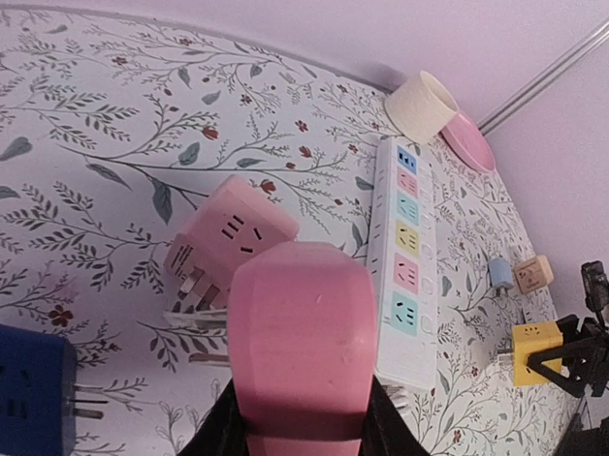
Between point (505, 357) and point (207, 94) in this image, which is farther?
point (505, 357)

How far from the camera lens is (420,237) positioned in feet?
1.109

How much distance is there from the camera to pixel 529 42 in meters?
0.520

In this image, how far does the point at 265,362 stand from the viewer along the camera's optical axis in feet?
0.206

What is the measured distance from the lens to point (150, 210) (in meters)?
0.226

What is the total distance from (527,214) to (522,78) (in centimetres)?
34.3

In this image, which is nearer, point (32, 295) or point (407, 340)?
point (32, 295)

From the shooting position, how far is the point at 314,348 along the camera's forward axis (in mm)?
62

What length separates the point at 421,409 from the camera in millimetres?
273

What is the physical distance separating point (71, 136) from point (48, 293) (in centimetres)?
12.6

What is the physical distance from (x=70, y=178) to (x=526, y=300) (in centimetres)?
67.6

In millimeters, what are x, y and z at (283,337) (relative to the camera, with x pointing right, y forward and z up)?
(-4, 62, -21)

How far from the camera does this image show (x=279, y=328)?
63 millimetres

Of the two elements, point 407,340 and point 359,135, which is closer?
point 407,340

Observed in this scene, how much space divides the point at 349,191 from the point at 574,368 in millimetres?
338

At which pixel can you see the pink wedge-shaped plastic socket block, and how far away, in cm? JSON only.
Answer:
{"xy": [301, 334], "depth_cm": 6.2}

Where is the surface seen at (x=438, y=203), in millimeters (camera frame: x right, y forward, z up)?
(198, 459, 35)

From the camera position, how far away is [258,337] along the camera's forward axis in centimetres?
6.2
